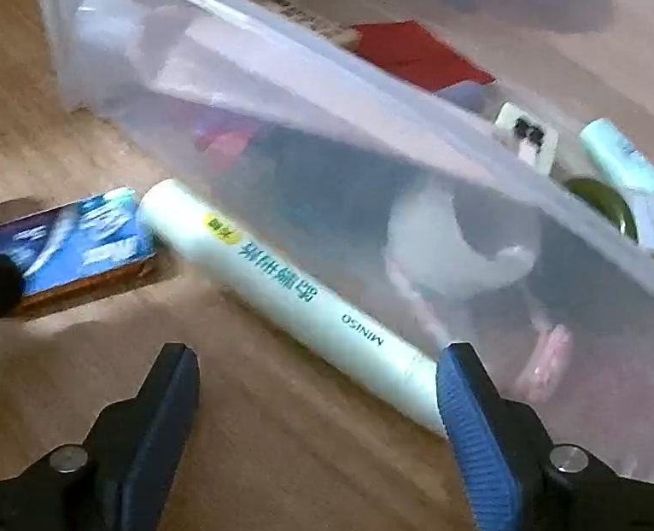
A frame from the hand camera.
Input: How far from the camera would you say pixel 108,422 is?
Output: Around 8.4 cm
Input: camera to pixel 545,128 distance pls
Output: Around 17.9 cm
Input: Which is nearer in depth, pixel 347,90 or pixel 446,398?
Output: Pixel 347,90
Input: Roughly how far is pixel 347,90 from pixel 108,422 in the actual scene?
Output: Around 7.3 cm
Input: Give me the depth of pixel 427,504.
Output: Around 12.4 cm
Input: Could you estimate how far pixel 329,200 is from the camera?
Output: Around 11.8 cm
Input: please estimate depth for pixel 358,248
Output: Around 12.5 cm
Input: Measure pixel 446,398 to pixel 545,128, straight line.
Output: Around 11.8 cm
